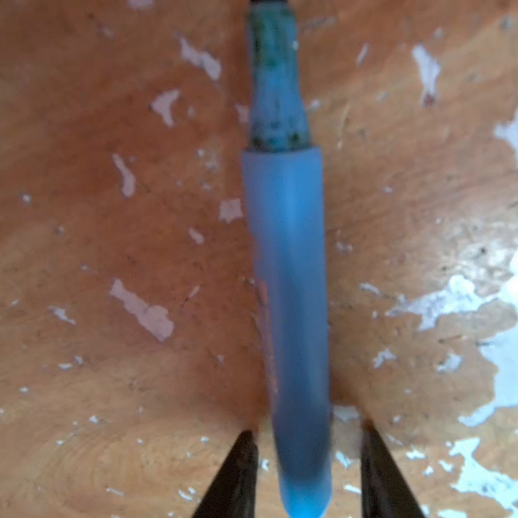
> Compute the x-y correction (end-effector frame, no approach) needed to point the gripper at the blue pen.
right: 0.1 centimeters, up: 3.0 centimeters
